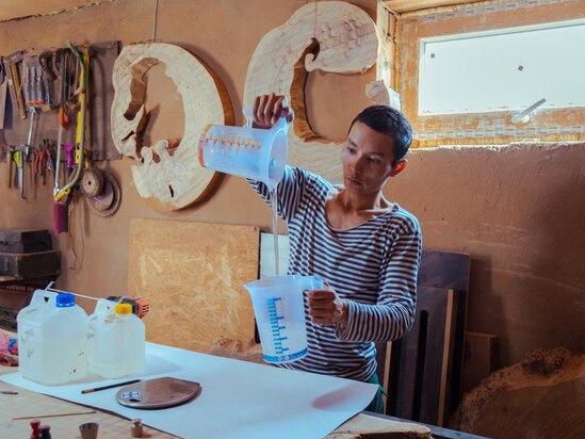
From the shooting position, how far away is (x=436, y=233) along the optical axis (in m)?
2.34

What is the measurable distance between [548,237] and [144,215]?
2.22m

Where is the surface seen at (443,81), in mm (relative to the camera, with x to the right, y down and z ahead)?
(678, -618, 2491)

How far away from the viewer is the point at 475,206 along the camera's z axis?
226 centimetres

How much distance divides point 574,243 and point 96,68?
2.91 metres

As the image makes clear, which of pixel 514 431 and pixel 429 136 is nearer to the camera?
pixel 514 431

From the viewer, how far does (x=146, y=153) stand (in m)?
3.20

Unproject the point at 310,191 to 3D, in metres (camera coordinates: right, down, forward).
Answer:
(0.06, -0.09, 1.79)

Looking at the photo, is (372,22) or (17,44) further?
(17,44)

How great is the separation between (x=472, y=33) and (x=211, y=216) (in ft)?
5.22

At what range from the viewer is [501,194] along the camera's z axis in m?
2.20

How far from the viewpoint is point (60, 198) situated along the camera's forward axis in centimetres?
356

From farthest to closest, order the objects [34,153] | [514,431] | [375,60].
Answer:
[34,153] > [375,60] > [514,431]

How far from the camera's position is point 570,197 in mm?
2064

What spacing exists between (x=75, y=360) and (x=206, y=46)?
2124 mm

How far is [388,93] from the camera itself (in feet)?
7.87

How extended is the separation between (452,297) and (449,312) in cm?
6

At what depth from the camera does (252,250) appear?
282cm

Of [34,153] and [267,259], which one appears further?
[34,153]

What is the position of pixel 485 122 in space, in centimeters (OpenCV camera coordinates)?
(82, -41, 235)

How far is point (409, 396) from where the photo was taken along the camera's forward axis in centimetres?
223

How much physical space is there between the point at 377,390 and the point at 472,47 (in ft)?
5.29

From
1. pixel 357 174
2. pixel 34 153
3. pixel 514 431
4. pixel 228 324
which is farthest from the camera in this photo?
pixel 34 153
